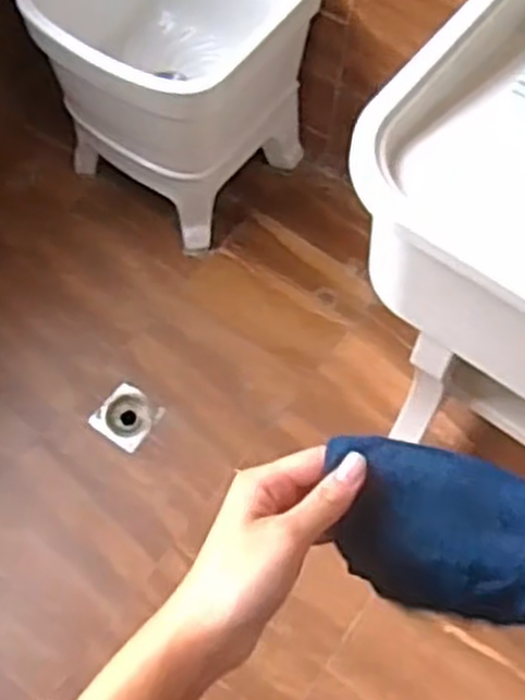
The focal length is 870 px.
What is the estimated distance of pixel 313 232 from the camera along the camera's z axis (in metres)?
1.716

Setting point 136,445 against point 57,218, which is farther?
point 57,218

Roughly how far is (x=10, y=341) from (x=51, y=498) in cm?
34.4

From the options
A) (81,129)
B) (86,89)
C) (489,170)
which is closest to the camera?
(489,170)

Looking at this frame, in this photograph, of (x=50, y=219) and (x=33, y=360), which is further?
(x=50, y=219)

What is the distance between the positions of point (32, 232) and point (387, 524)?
4.900 ft

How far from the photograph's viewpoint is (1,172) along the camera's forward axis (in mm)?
1812

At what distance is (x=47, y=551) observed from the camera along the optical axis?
4.749 ft

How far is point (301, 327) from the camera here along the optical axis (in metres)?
1.659

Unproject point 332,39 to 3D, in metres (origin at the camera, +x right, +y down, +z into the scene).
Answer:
(0.129, -0.572, 1.560)

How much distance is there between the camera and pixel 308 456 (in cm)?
44.5

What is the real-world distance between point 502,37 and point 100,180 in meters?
1.022

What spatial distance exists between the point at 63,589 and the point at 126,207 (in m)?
0.754

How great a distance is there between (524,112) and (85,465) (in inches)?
37.22

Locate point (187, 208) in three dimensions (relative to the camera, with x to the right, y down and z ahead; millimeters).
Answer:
(-143, -272, 1653)

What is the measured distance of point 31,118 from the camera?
1.788 metres

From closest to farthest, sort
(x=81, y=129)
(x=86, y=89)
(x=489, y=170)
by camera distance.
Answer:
(x=489, y=170) → (x=86, y=89) → (x=81, y=129)

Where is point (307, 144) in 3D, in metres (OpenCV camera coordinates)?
(0.096, -0.437, 1.817)

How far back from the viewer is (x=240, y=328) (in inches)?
66.37

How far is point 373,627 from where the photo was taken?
142.2 centimetres

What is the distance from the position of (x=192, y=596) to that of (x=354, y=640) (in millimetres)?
1070

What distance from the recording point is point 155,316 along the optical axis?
67.09 inches

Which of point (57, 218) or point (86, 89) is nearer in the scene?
point (86, 89)
